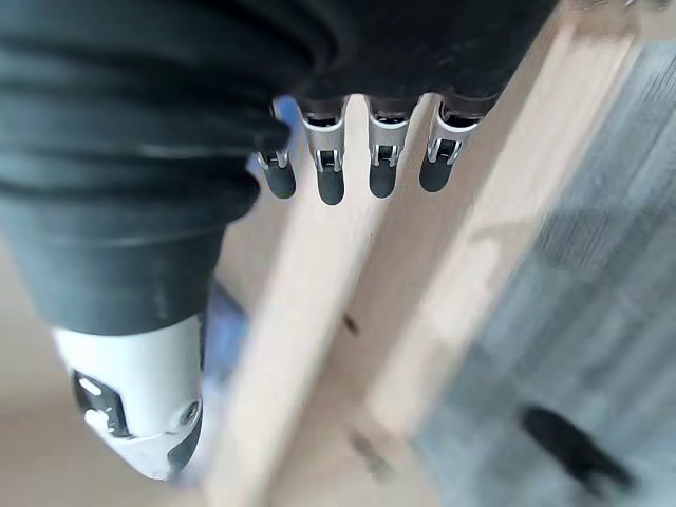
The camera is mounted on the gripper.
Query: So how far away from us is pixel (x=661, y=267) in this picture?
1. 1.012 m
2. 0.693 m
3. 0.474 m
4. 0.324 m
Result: 3
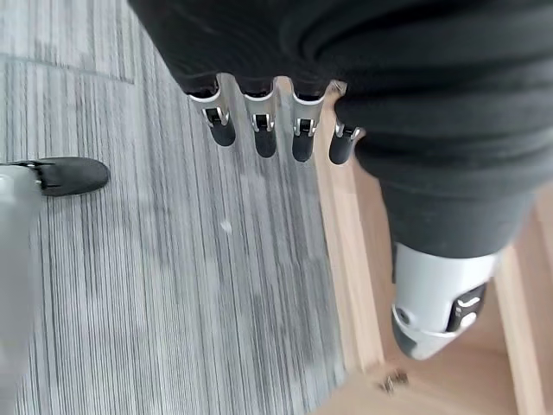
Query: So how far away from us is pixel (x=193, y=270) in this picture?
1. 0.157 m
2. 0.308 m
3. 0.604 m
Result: 3
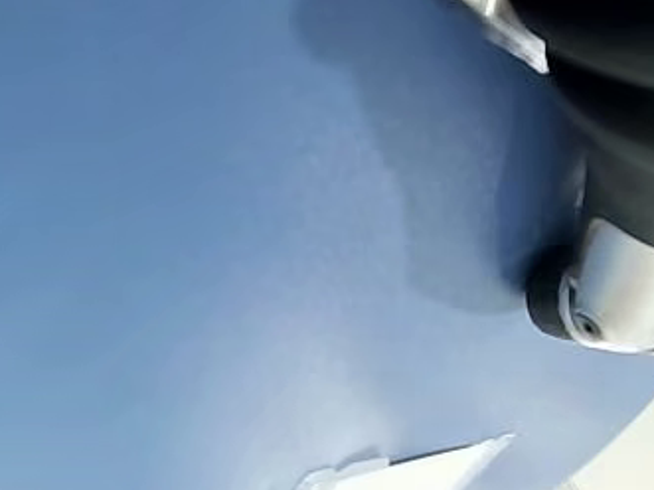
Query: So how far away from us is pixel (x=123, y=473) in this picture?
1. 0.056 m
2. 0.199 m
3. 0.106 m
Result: 3
